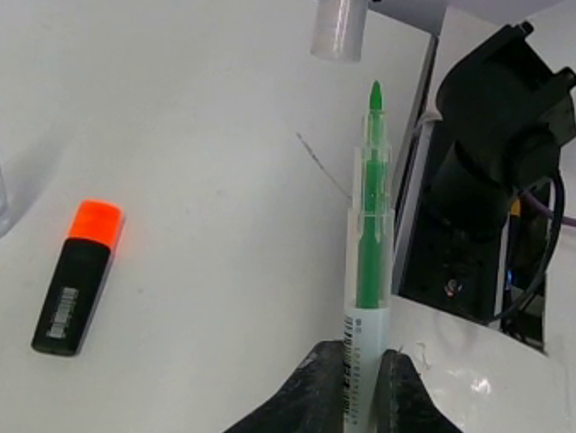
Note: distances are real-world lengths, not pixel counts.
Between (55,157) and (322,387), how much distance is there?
1.362 ft

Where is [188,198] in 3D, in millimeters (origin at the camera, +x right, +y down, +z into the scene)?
(-68, -11, 487)

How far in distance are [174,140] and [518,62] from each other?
25.4cm

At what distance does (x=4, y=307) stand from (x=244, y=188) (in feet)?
0.59

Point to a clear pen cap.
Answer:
(336, 16)

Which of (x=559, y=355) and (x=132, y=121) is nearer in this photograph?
(x=559, y=355)

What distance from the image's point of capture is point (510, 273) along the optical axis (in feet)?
1.62

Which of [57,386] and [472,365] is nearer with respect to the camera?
[57,386]

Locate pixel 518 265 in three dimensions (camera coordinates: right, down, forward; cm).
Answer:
(17.9, 3.7, 50.0)

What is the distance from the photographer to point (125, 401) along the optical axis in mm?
382

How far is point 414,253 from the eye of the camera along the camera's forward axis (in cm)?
48.2

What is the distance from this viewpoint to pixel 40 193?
466 millimetres

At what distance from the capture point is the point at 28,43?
0.56 meters

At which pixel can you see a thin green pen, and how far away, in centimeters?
(363,242), 14.1 centimeters

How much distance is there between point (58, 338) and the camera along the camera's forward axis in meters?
0.39

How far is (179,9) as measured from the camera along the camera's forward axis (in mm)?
626

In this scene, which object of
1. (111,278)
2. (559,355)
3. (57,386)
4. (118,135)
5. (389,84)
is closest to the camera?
(57,386)

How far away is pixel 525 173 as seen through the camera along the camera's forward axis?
415mm

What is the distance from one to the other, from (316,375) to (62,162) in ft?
1.32
